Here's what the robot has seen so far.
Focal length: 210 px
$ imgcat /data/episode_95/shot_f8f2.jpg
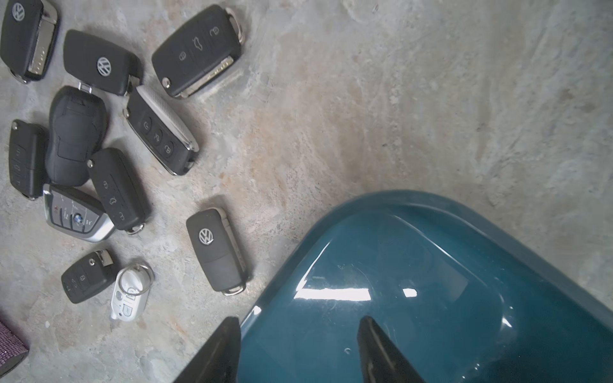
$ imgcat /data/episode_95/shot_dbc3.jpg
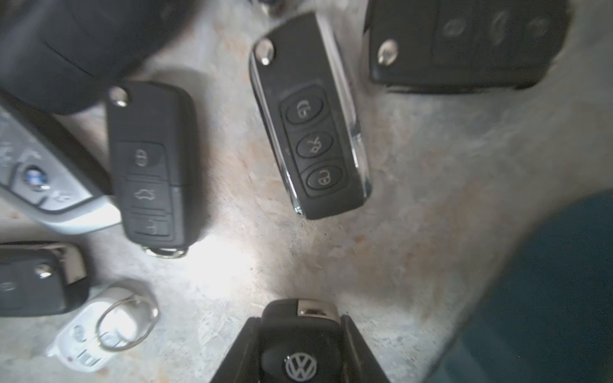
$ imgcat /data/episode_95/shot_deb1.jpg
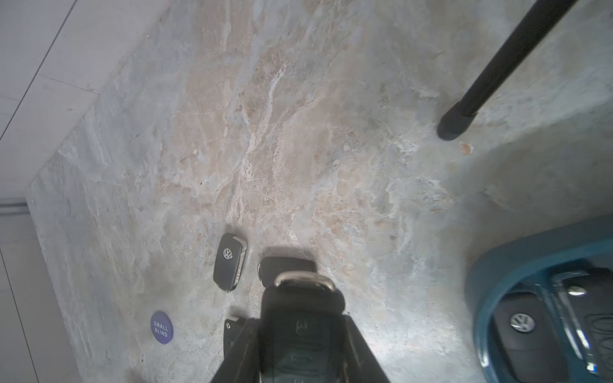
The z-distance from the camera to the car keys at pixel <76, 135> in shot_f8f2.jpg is 18cm.
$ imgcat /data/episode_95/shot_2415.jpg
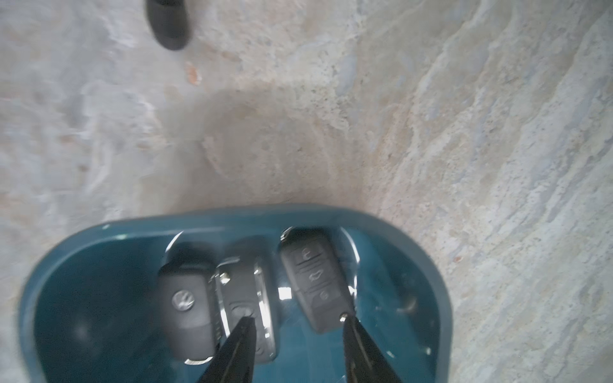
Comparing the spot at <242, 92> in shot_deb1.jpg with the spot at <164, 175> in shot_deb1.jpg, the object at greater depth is the spot at <164, 175> in shot_deb1.jpg.
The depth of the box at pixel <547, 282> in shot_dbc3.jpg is 9cm.
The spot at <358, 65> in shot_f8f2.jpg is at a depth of 14cm.
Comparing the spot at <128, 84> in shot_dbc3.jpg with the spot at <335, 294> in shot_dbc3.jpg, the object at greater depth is the spot at <335, 294> in shot_dbc3.jpg.
